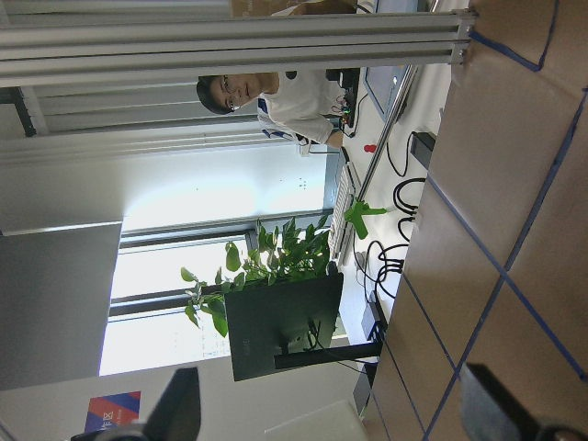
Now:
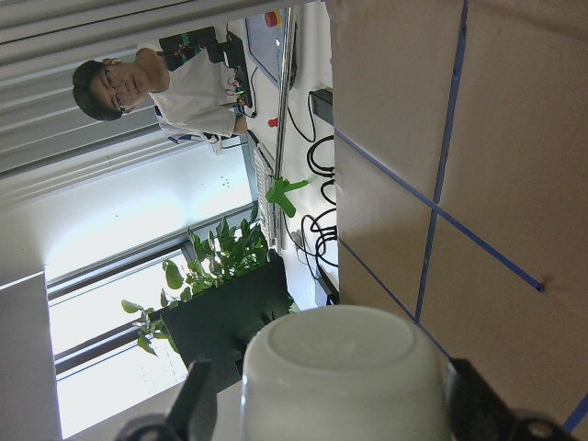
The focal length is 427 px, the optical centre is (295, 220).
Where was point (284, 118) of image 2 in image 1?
[382, 148]
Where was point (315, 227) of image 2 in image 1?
[382, 256]
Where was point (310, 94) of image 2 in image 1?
[413, 134]
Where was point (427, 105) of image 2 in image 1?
[522, 182]
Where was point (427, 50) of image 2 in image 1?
[534, 135]
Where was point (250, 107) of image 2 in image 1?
[350, 127]
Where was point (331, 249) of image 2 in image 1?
[391, 279]
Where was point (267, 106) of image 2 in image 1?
[368, 131]
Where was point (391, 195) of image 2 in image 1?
[465, 250]
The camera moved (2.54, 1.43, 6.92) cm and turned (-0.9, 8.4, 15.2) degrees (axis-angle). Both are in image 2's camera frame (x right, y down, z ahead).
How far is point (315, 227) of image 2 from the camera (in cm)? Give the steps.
Match in image 1: (382, 256)
Lens distortion: small
Corrected for the turn = (382, 256) rotated by (0.9, -8.4, -15.2) degrees = (324, 233)
Shift in x = 324 - 315 = 9 px, too small to triangulate
Depth by eye ≈ 114.8 cm
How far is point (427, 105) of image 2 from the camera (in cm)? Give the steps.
Match in image 1: (522, 182)
Lens distortion: small
Corrected for the turn = (522, 182) rotated by (0.9, -8.4, -15.2) degrees = (431, 131)
Shift in y = 131 - 105 = 26 px
Pixels from centre = 131 - 220 = -89 px
Depth = (focal length * move down - pixels from centre * move ahead) / shift = (427 * 1.43 - (-89) * 6.92) / 26 = (610.61 - (-615.88)) / 26 = 1226.49 / 26 = 47.2 cm
